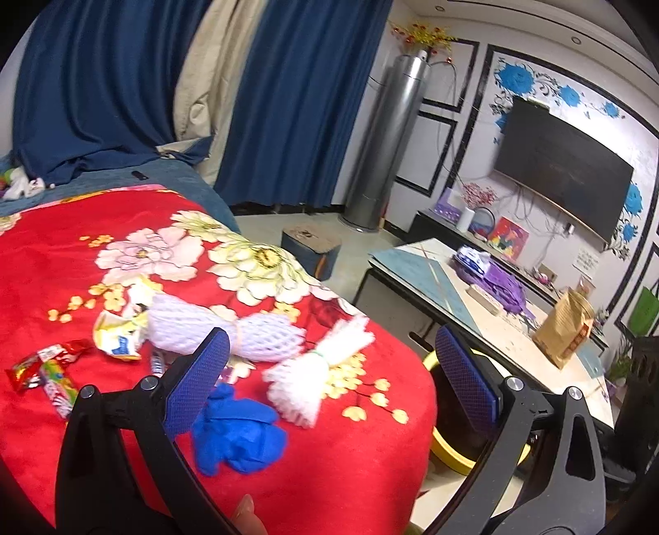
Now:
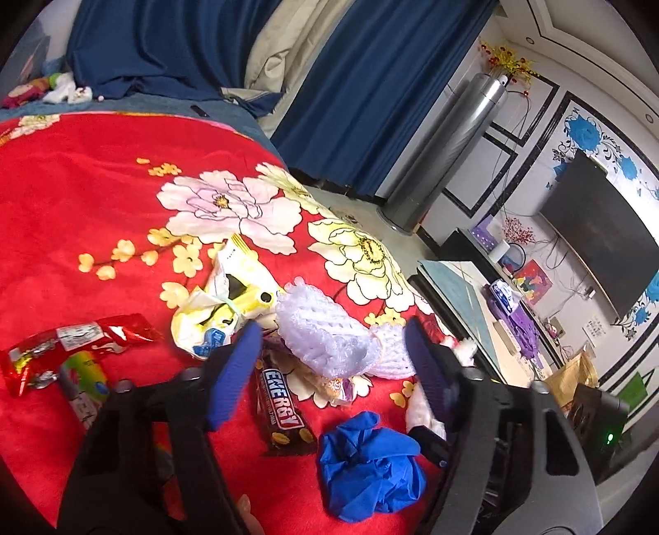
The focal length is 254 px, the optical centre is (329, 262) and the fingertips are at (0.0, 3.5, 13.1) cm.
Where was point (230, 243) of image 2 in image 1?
[139, 281]
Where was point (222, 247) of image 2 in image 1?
[134, 286]
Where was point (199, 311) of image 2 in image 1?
[114, 327]
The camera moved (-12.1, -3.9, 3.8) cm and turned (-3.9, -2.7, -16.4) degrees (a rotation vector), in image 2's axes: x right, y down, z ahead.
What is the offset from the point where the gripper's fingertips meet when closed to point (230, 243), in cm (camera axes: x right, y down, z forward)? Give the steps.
Same point in image 1: (139, 281)
Lens distortion: too large to triangulate
Estimated depth ≈ 20.5 cm
Right of the camera ≈ -8.4 cm
Down from the camera ≈ -1.6 cm
From the fingertips = (right, down, depth) - fingertips = (-8.4, -1.6, 20.5) - (0.0, 3.5, 13.1) = (-8.4, -5.1, 7.4) cm
Is that point where the fingertips would close? no
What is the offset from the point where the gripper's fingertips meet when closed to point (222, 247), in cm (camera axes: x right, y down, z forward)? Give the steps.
Same point in image 1: (134, 286)
Lens distortion: too large to triangulate
Estimated depth ≈ 21.4 cm
Right of the camera ≈ -9.6 cm
Down from the camera ≈ -1.3 cm
From the fingertips = (right, down, depth) - fingertips = (-9.6, -1.3, 21.4) - (0.0, 3.5, 13.1) = (-9.6, -4.8, 8.3) cm
Is that point where the fingertips would close? no
